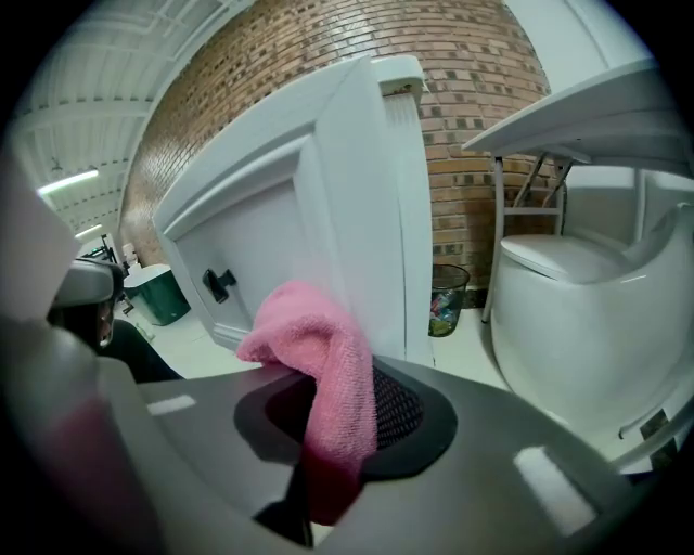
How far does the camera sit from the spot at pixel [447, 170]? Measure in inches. Approximately 21.3 in.
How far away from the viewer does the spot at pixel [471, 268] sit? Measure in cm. Approximately 68.8 cm.
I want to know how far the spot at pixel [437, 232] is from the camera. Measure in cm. Approximately 66.7 cm.
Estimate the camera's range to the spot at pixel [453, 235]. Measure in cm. Approximately 65.0 cm.
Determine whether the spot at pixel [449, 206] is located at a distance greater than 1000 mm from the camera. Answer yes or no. No.
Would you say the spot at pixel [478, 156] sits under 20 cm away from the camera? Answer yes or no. No.
